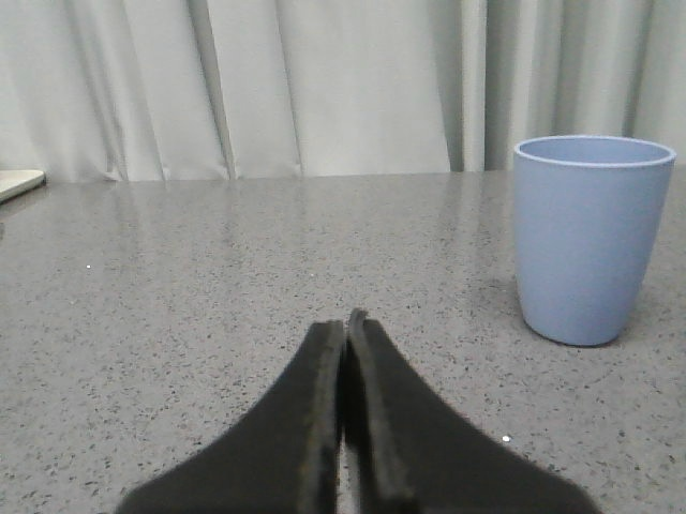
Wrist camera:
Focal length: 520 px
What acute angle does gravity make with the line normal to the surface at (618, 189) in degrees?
82

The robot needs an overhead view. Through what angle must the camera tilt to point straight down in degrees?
68

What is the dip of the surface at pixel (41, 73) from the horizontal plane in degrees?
85

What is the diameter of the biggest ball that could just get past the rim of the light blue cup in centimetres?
7.6

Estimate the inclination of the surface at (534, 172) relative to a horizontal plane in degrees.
83

